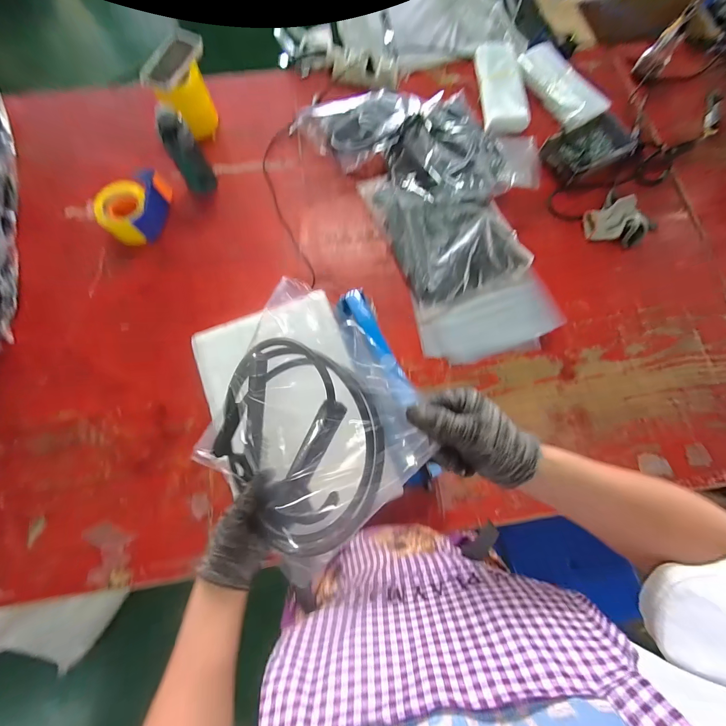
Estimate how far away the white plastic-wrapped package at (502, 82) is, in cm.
85.2
